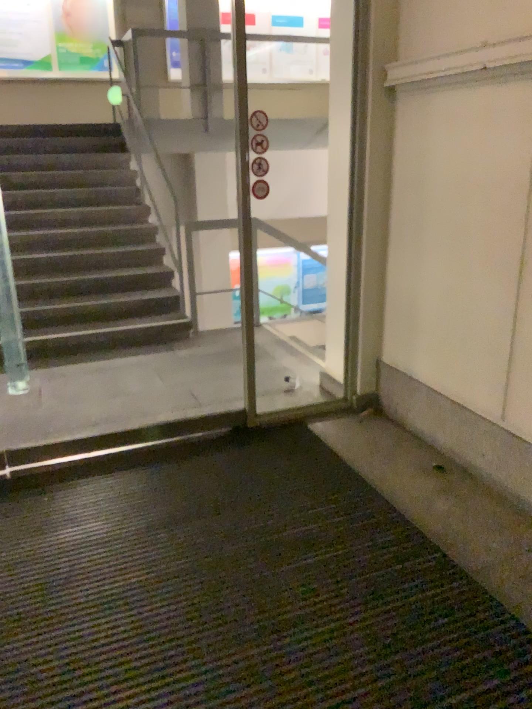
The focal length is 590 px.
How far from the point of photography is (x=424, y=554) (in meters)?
2.24

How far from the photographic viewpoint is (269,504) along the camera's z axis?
2598 mm

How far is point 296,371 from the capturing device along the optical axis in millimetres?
4172

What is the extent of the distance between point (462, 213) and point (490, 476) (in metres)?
1.17

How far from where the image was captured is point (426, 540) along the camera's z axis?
2318 millimetres

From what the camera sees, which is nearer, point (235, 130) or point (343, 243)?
point (235, 130)

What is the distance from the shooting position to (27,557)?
2.28 m

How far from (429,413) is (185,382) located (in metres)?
1.71

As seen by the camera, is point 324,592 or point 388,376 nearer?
point 324,592

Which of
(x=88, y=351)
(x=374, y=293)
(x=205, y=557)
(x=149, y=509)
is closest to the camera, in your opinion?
(x=205, y=557)

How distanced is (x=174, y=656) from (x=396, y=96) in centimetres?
264

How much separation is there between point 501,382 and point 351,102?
160cm

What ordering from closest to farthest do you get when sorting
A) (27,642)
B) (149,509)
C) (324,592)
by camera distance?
(27,642), (324,592), (149,509)

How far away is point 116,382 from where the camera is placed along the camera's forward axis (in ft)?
13.4

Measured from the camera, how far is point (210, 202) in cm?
497

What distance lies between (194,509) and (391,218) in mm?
1792

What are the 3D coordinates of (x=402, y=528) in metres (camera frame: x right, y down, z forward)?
(0.55, 0.73, 2.39)

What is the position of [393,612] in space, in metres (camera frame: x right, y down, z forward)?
(0.42, 0.87, 1.96)

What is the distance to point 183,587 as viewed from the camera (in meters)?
2.10

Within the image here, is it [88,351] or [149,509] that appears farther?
[88,351]

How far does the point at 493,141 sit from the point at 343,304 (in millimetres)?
1266

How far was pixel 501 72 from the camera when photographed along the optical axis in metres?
2.30

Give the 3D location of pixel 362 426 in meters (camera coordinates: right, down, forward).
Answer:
(0.55, 0.45, 3.33)
